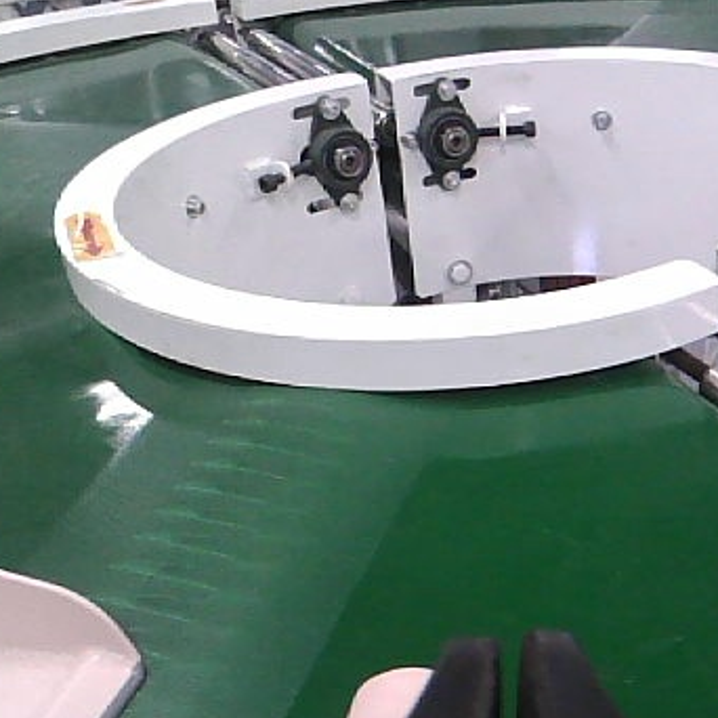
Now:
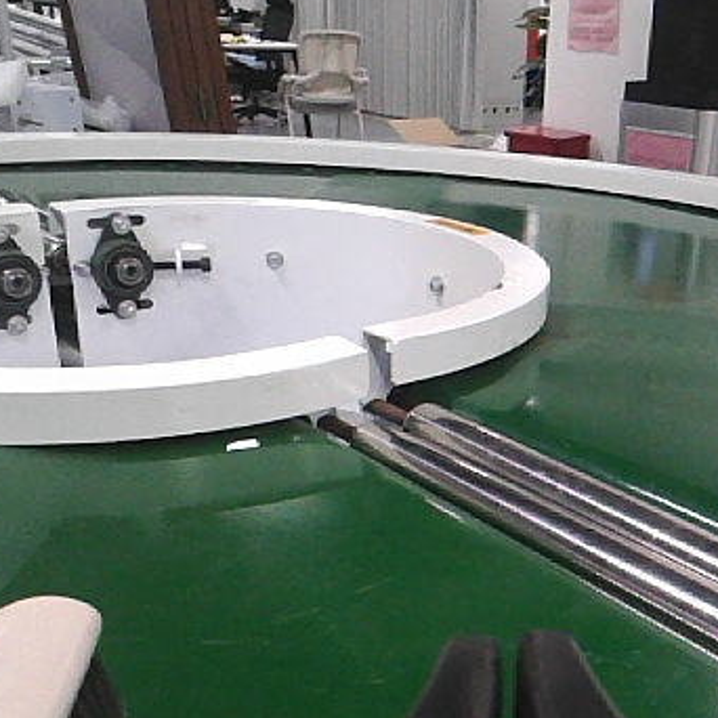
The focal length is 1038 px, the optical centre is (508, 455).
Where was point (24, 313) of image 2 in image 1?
[355, 191]
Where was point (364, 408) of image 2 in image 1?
[714, 337]
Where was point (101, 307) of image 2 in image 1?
[427, 178]
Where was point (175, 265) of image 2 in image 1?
[499, 131]
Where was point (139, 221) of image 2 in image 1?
[464, 85]
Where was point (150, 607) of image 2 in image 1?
[503, 616]
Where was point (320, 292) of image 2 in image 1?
[650, 156]
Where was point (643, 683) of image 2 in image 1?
out of view
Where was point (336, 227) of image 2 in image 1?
[672, 81]
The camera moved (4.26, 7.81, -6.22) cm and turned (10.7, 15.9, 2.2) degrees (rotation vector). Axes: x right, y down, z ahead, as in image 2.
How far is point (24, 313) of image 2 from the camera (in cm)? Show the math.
Same point in image 1: (355, 191)
Lens distortion: small
With the camera's turn undone = (355, 191) rotated by (-10.7, -15.9, -2.2) degrees = (42, 390)
Disparity in y = 390 - 313 = 77 px
Pixels from centre = 390 - 455 = -65 px
Depth = (focal length · move down - pixels from centre · move ahead) / disparity = (1038 · 7.81 - (-65) · (-6.22)) / 77 = (8106.78 - 404.3) / 77 = 7702.48 / 77 = 100.0 cm
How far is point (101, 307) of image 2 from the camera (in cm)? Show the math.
Same point in image 1: (427, 178)
Lens distortion: small
With the camera's turn undone = (427, 178) rotated by (-10.7, -15.9, -2.2) degrees = (122, 377)
Disparity in y = 377 - 307 = 70 px
Pixels from centre = 377 - 455 = -78 px
Depth = (focal length · move down - pixels from centre · move ahead) / disparity = (1038 · 7.81 - (-78) · (-6.22)) / 70 = (8106.78 - 485.16) / 70 = 7621.62 / 70 = 108.9 cm
